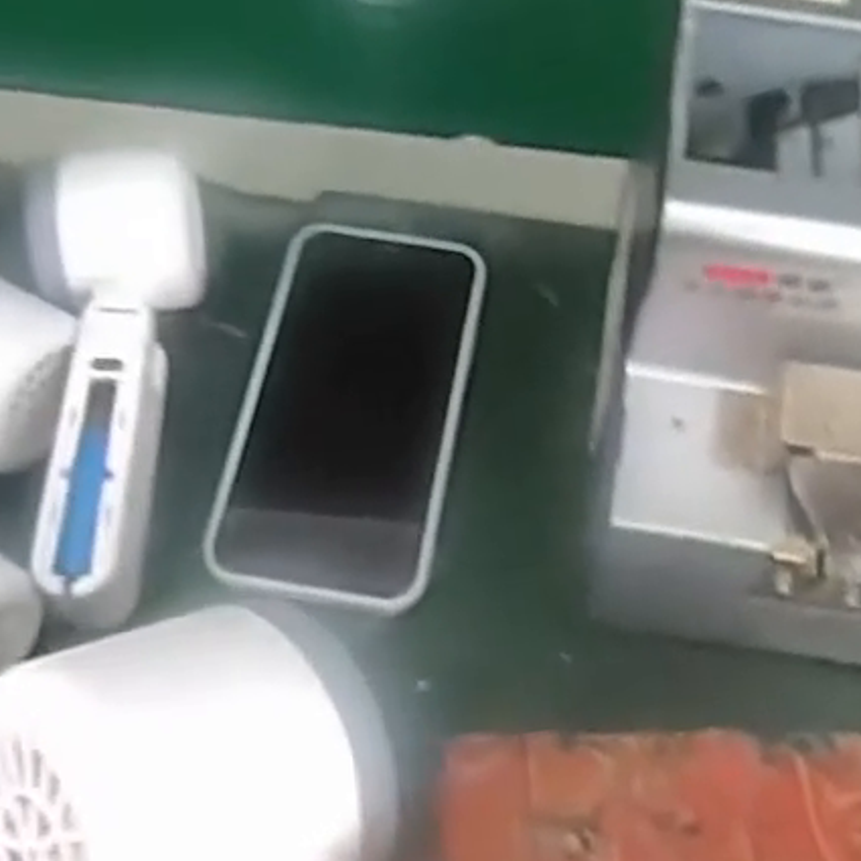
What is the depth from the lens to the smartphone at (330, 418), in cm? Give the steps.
Opposite edges: (379, 230), (305, 599)
Real span across the view ≈ 13.2 cm
Span in pixels = √((379 − 305)² + (599 − 230)²) = 376 px
Focal length ≈ 1280 px
Distance from the camera = focal length × real span / span in pixels = 1280 × 13.2 / 376 = 44.9 cm
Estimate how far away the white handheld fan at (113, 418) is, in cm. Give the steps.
Opposite edges: (118, 150), (118, 626)
Real span across the view ≈ 15.6 cm
Span in pixels = 626 − 150 = 476 px
Distance from the camera = focal length × real span / span in pixels = 1280 × 15.6 / 476 = 41.9 cm
